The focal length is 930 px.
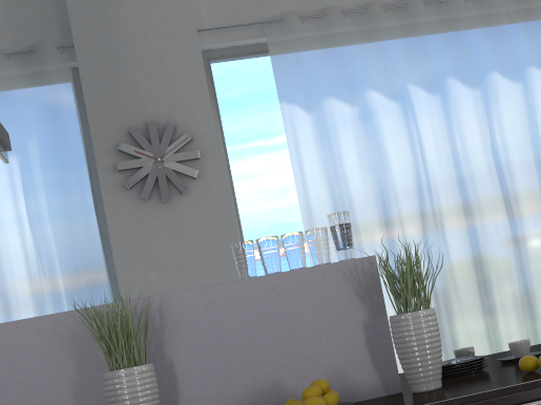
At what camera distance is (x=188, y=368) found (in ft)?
9.33

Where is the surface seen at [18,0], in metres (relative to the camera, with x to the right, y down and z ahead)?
(-1.55, -1.24, 6.05)

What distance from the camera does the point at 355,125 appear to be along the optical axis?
19.9ft

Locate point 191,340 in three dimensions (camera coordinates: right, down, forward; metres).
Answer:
(-0.24, 0.42, 2.86)

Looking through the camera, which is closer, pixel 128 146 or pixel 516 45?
pixel 128 146

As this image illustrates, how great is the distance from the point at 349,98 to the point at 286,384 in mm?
3476

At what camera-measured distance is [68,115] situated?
588 centimetres

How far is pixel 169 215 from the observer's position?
5.80 meters

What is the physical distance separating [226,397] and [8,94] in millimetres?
3571

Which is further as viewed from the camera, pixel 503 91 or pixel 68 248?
pixel 503 91

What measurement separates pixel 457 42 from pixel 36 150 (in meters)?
2.80

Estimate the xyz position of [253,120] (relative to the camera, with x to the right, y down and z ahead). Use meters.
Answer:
(-0.11, -0.54, 6.23)

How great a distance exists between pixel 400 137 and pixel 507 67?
2.98 ft

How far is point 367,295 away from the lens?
2938mm

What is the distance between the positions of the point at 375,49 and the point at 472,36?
68 centimetres

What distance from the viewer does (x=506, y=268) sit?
6037mm

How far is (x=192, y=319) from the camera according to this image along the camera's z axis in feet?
9.41

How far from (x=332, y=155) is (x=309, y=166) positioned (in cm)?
17

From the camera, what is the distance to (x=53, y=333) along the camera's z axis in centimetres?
282

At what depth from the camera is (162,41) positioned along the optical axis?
5.96 m

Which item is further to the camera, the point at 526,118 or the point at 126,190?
the point at 526,118
